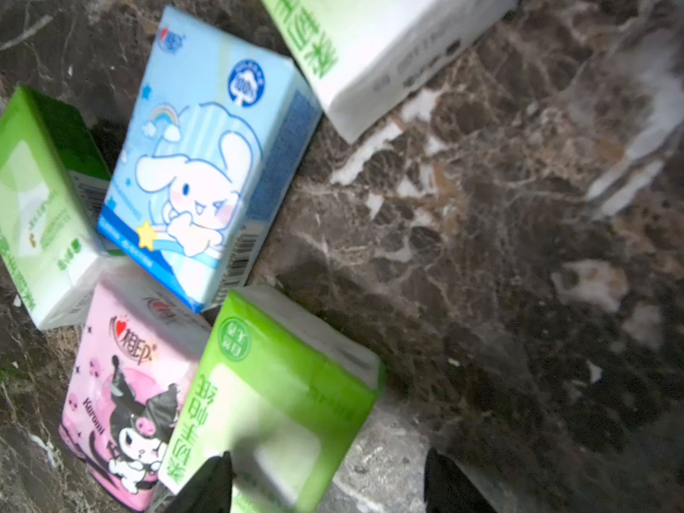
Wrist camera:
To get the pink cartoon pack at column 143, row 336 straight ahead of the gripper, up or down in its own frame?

up

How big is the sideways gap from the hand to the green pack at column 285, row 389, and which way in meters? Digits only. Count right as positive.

-0.011

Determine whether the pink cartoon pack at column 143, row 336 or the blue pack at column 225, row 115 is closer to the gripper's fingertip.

pink cartoon pack

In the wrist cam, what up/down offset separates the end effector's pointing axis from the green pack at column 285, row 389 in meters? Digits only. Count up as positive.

+0.027

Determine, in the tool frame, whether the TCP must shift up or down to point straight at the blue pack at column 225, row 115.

up

